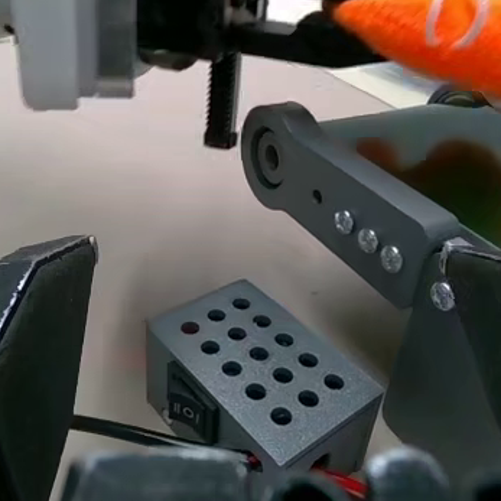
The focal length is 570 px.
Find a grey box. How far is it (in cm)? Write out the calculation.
Position in the image: (262, 381)
Edges: (148, 334), (376, 417)
Size in the image = √((376 - 148)² + (417 - 334)²) = 243 px
Physical size ≈ 6.9 cm
Depth = focal length · physical size / size in the image = 570 · 6.9 / 243 = 16.2 cm
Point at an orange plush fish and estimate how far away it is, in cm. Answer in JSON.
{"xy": [472, 5], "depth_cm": 14.4}
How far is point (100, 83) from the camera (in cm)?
16.8
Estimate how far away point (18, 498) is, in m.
0.064
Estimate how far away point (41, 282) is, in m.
0.074
